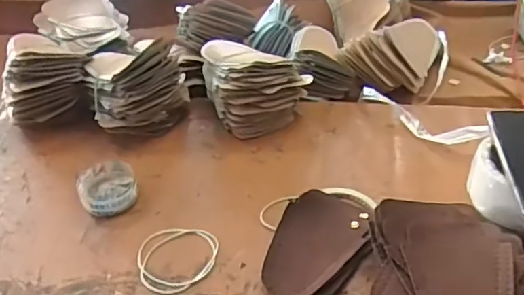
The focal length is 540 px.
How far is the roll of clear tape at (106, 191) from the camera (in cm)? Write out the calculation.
Edges: (76, 188), (137, 188)
Real size ≈ 7.0 cm
Size in the image = 137 - 76 = 61 px
Distance from the camera = focal length × real size / size in the image = 540 × 7.0 / 61 = 62.0 cm
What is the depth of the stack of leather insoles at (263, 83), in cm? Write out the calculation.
Edges: (204, 79), (312, 79)
Real size ≈ 14.6 cm
Size in the image = 312 - 204 = 108 px
Distance from the camera = focal length × real size / size in the image = 540 × 14.6 / 108 = 73.0 cm
